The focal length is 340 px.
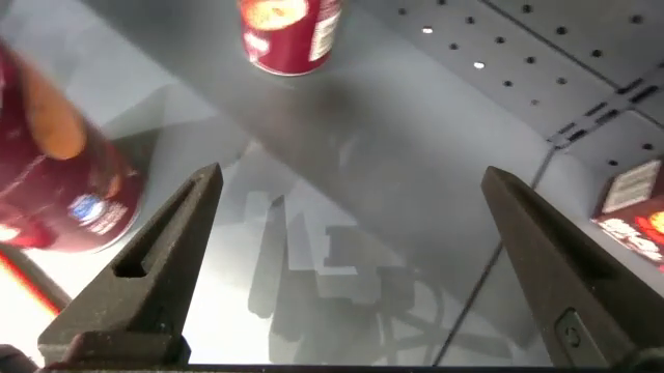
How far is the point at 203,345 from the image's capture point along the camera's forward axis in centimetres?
17.8

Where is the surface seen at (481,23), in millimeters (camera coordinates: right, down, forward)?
(118, -127, 264)

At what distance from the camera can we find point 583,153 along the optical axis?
27.0cm

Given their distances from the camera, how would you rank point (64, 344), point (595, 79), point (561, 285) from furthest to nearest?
1. point (595, 79)
2. point (561, 285)
3. point (64, 344)

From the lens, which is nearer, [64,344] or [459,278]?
[64,344]

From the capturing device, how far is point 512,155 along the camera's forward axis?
27.0cm

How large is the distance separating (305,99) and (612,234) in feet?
0.818

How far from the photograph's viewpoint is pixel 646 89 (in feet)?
0.711

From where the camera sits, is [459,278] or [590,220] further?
[590,220]

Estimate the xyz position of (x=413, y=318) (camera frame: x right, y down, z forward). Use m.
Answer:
(0.049, 0.079, 0.201)

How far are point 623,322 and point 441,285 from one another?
0.153 meters

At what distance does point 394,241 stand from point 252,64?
0.558 ft

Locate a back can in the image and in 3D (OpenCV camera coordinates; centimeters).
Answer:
(291,36), at (-2.6, -10.0, 22.8)

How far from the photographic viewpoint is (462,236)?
230 mm

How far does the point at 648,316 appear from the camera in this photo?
2.62 inches

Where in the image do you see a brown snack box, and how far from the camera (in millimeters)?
(633, 207), 224 millimeters

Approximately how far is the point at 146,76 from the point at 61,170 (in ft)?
0.494

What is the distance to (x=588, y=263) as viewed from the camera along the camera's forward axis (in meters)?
0.080

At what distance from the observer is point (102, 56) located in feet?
0.812
